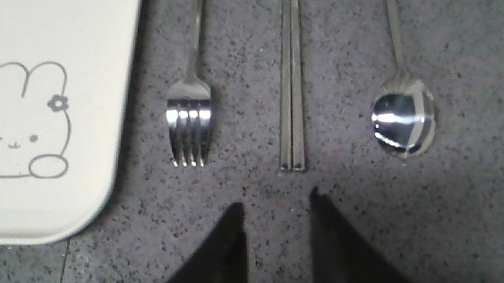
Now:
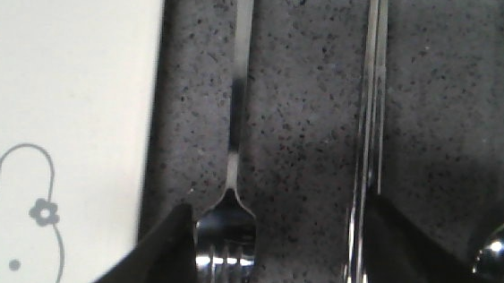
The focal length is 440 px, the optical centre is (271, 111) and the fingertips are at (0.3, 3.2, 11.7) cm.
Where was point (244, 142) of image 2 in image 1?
[202, 54]
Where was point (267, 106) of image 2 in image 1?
[218, 31]
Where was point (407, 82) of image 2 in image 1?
[315, 12]
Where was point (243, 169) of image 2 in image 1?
[203, 71]
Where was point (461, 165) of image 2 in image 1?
[359, 58]
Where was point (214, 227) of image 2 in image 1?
[180, 97]
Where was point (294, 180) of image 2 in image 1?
[239, 75]
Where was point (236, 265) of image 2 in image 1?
[197, 118]
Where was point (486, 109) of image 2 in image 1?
[372, 23]
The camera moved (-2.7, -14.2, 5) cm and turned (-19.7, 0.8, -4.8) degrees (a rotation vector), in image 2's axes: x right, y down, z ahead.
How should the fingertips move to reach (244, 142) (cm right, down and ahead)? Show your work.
Match in image 1: (202, 54)
Lens distortion: small
Corrected for the turn = (202, 54) rotated by (19.7, -0.8, 4.8) degrees = (200, -121)
Disparity in y = -121 − 142 = -263 px
Pixels from centre = -121 − 111 = -232 px
Depth = (focal length × move down − pixels from centre × move ahead) / disparity = (440 × (-14.2) − (-232) × 5) / (-263) = (-6248 − (-1160)) / (-263) = -5088 / (-263) = 19.3 cm
Right of the camera = (x − centre x) × depth / focal length = (244 − 271) × 19.3 / 440 = -1.2 cm
Down from the camera = (y − centre y) × depth / focal length = (142 − 111) × 19.3 / 440 = 1.4 cm
Offset = (right, down, depth) − fingertips = (-1.2, 1.4, 19.3) − (0.3, 3.2, 11.7) = (-1.5, -1.8, 7.6) cm
Is that point where the fingertips would close? no
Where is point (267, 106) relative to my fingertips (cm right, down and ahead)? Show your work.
Match in image 1: (218, 31)
Lens distortion: small
Corrected for the turn = (218, 31) rotated by (19.7, -0.8, 4.8) degrees = (219, -149)
Disparity in y = -149 − 106 = -255 px
Pixels from centre = -149 − 111 = -260 px
Depth = (focal length × move down − pixels from centre × move ahead) / disparity = (440 × (-14.2) − (-260) × 5) / (-255) = (-6248 − (-1300)) / (-255) = -4948 / (-255) = 19.4 cm
Right of the camera = (x − centre x) × depth / focal length = (267 − 271) × 19.4 / 440 = -0.2 cm
Down from the camera = (y − centre y) × depth / focal length = (106 − 111) × 19.4 / 440 = -0.2 cm
Offset = (right, down, depth) − fingertips = (-0.2, -0.2, 19.4) − (0.3, 3.2, 11.7) = (-0.5, -3.4, 7.7) cm
Is that point where the fingertips would close? no
